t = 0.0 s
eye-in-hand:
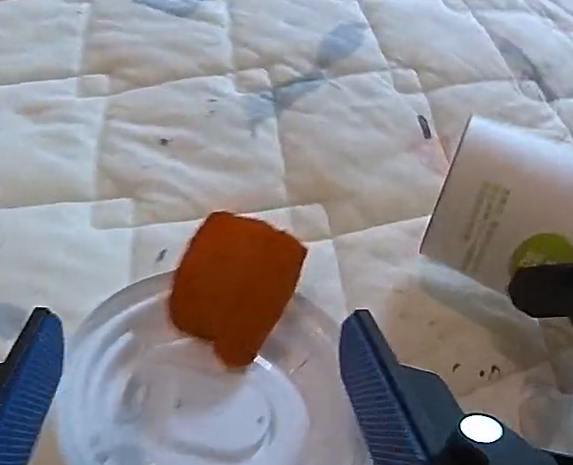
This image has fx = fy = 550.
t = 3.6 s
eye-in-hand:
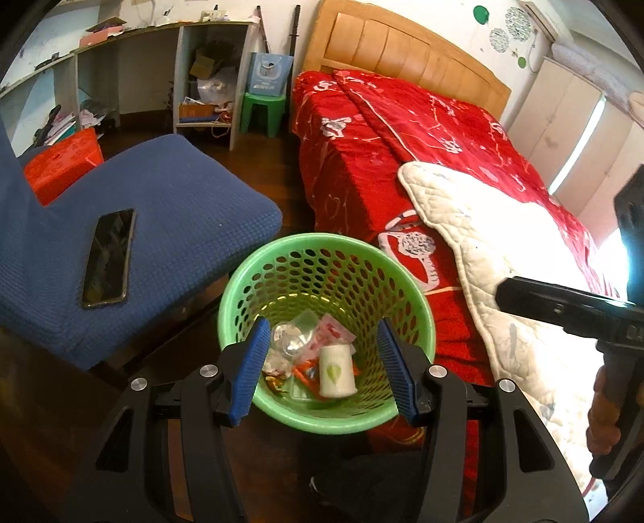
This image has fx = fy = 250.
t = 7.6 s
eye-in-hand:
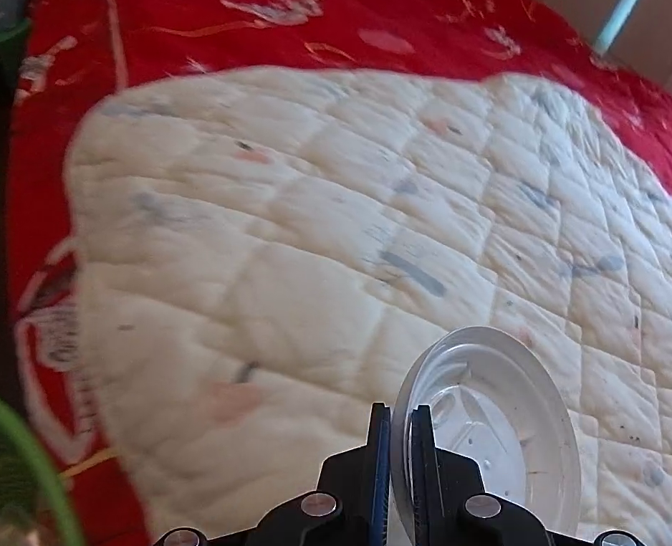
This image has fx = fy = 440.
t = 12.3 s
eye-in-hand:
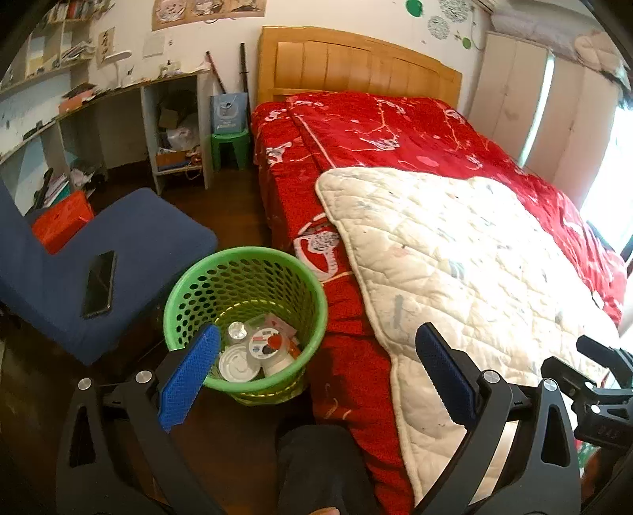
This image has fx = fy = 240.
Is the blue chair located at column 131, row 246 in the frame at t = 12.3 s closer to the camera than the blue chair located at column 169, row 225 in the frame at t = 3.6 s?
No.
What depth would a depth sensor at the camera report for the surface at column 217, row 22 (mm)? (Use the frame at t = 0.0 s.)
275 millimetres.
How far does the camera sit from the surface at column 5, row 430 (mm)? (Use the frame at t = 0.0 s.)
79 millimetres.
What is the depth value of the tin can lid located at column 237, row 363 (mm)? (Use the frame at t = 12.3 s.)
464 millimetres.
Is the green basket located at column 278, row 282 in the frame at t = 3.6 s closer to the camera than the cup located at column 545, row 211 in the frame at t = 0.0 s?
No.
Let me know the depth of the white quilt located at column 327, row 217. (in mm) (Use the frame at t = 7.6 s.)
275 millimetres.
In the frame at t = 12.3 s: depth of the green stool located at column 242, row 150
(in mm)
1523 millimetres.
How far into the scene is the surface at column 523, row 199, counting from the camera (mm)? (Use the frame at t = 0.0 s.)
157 millimetres.
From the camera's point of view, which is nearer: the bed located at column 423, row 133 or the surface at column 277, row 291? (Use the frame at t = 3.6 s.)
The surface at column 277, row 291.
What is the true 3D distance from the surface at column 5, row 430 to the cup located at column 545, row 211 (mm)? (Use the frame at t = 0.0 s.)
151 millimetres.
